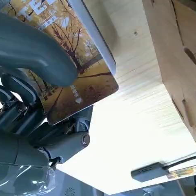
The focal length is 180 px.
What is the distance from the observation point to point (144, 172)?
46.9cm

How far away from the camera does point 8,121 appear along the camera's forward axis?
135 millimetres

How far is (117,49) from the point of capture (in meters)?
0.189

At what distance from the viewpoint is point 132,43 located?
0.608 feet

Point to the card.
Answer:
[92,88]

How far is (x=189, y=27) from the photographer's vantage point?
0.088 metres

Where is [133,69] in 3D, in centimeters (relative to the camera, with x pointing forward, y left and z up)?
(21.4, -4.1, 3.3)

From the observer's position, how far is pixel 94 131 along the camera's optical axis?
1.016 feet

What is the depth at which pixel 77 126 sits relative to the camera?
0.419 feet

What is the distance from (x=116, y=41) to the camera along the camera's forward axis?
0.181m

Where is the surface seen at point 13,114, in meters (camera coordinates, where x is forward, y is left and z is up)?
(0.137, 0.069, -0.014)
